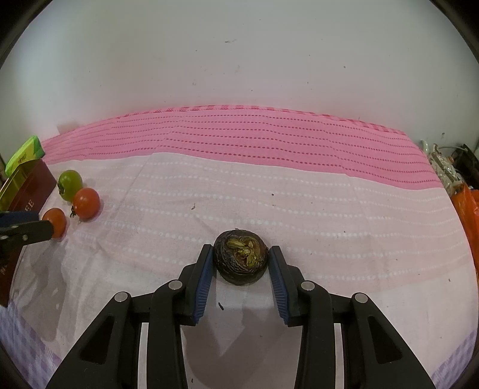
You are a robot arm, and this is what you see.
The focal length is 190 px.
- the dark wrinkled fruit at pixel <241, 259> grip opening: 1.3 inches
